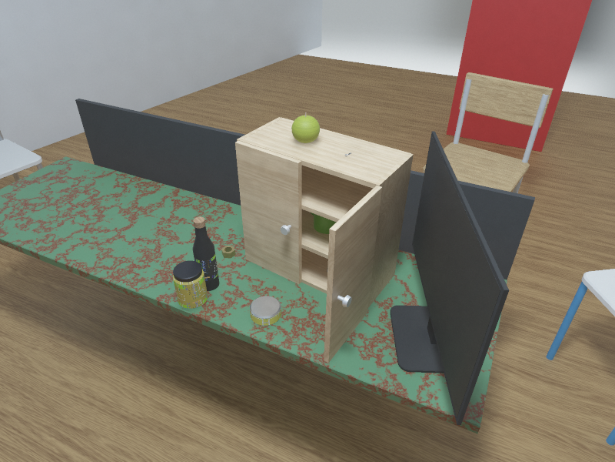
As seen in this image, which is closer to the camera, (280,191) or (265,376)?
(280,191)

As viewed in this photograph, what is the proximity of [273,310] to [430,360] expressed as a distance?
41.9cm

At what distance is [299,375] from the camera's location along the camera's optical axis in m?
1.882

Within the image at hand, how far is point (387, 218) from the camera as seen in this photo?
1165mm

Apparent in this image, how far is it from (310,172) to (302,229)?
171 millimetres

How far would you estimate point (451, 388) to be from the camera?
956 mm

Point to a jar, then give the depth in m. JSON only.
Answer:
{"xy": [190, 284], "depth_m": 1.227}

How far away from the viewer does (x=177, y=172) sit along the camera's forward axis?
1.975 metres

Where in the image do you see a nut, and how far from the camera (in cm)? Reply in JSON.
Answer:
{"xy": [228, 252], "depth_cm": 145.8}

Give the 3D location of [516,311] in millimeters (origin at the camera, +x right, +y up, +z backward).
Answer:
(990, -381, -2183)

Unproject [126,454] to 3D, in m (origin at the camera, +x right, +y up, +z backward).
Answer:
(-0.633, -0.781, -1.610)

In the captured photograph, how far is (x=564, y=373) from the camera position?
6.235 feet

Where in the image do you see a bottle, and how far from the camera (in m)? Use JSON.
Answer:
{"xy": [205, 254], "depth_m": 1.264}

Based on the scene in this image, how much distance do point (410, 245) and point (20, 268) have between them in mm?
2025

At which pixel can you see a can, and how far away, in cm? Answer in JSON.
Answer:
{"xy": [265, 310], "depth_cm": 123.2}

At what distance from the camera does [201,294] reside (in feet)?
4.160

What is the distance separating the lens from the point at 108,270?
1413 millimetres

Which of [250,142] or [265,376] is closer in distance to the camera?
[250,142]

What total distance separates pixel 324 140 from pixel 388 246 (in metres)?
0.336

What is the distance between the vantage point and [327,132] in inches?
50.18

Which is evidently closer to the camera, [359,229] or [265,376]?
[359,229]
